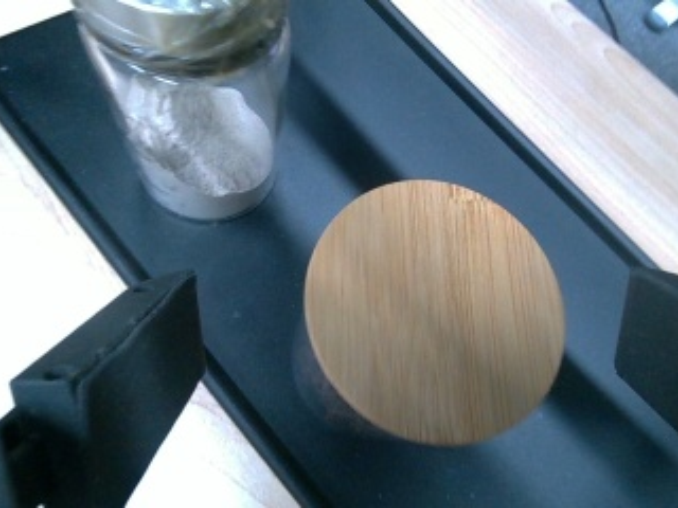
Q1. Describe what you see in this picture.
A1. A glass jar holding some pale powder and a container with a round wooden lid stand on a dark tray, with black gripper fingers at the left and right edges.

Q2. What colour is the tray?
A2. The tray is a dark blue-black.

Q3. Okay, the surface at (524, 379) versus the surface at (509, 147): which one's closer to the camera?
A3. the surface at (524, 379)

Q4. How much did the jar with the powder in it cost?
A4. Can't tell from the photo.

